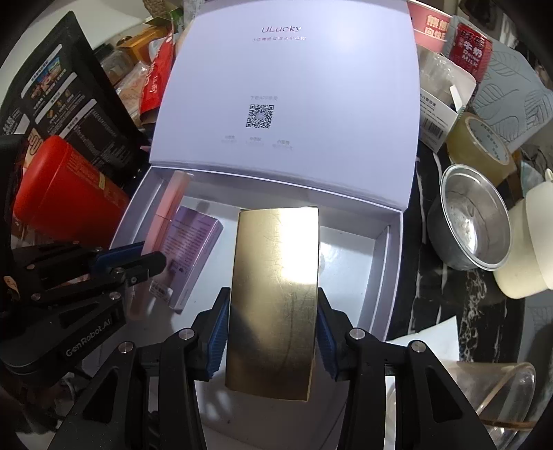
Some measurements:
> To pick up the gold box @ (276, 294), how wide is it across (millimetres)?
around 40 millimetres
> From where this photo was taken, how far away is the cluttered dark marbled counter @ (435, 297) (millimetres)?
around 144 millimetres
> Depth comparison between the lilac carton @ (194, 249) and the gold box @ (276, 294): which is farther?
the lilac carton
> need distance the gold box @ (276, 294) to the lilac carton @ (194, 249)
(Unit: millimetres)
around 109 millimetres
